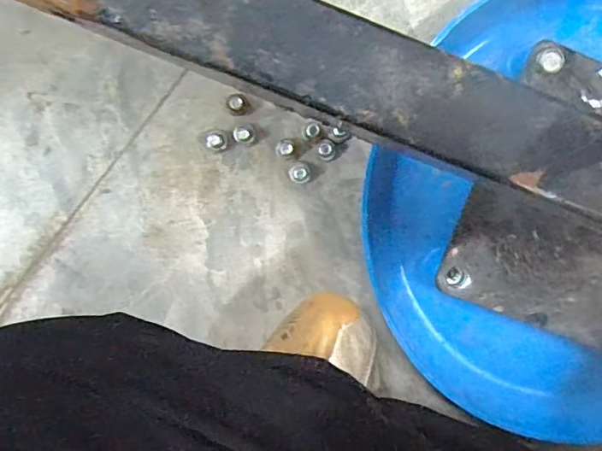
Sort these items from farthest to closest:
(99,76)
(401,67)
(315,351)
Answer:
(99,76) > (315,351) > (401,67)

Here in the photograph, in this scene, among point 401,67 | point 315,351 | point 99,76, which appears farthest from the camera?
point 99,76

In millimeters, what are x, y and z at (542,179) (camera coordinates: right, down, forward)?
(99, -19, 218)

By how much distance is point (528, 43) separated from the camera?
1.104ft

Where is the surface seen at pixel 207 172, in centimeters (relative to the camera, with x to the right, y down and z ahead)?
(-6.1, -3.4, 35.0)

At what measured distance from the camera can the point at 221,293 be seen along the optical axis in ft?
1.177

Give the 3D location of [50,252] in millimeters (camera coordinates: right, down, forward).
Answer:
(-165, 18, 353)

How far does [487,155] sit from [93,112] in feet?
0.821

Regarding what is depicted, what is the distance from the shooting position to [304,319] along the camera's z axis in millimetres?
290

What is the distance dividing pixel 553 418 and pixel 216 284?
0.787 feet

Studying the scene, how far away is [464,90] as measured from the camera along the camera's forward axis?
0.212 meters

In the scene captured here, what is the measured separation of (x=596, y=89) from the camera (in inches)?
12.48

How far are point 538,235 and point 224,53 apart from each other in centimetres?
21.8

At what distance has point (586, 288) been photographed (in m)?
0.326

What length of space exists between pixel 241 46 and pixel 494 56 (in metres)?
0.197

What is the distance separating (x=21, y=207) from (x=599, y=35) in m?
0.387

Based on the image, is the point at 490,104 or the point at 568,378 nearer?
the point at 490,104

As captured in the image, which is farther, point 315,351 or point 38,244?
point 38,244

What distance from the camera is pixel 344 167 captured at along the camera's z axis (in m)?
0.348

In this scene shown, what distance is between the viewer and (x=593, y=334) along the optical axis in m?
0.341

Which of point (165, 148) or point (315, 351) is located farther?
point (165, 148)

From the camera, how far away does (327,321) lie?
284 millimetres

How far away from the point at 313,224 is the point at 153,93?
0.440 feet
